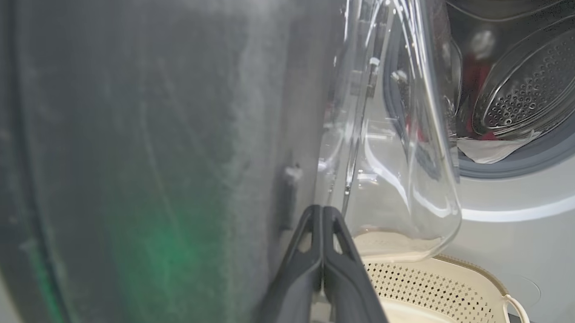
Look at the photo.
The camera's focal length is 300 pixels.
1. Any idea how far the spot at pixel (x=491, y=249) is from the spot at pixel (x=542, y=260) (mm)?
80
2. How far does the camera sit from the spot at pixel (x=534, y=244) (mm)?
423
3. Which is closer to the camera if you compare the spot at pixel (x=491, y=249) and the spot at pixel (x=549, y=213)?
spot at pixel (x=549, y=213)
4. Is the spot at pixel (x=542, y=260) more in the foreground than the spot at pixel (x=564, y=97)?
No.
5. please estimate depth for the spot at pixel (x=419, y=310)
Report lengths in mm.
530
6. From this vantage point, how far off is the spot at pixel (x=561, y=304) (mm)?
442
